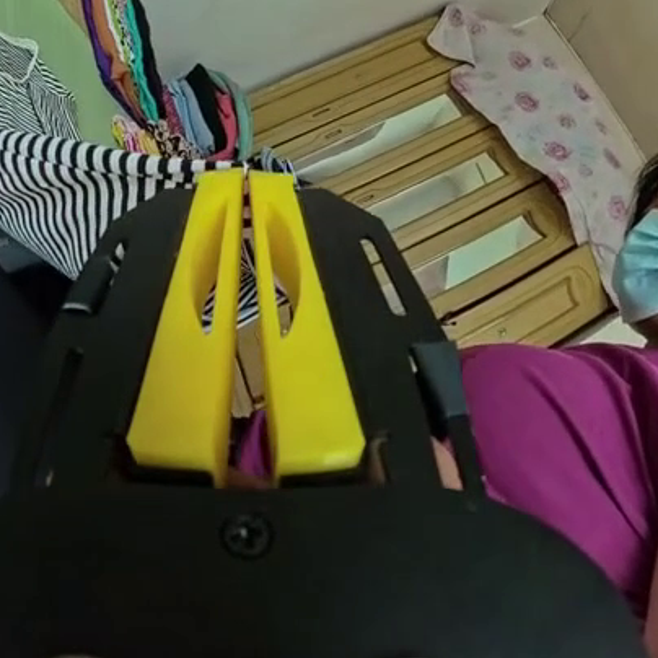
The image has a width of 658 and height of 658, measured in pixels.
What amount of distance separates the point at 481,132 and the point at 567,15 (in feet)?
6.461

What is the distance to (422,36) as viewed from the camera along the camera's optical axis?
2.950m

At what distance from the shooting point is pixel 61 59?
1115 mm

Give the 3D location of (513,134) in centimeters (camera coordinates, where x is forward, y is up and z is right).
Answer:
(282.2, 123.2, 131.2)

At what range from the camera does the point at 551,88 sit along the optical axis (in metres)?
2.856

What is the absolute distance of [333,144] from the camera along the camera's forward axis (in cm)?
298.9

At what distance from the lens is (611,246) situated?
9.102 feet

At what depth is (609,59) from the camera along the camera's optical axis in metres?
3.227

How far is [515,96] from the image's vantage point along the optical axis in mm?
2823

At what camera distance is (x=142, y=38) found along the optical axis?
1516mm

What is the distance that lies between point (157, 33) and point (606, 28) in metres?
3.771

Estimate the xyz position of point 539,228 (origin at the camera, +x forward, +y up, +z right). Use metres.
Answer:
(2.938, 0.596, 1.455)

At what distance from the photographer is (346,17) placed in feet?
8.659

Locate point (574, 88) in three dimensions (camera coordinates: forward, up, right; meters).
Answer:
(2.923, 1.652, 1.960)
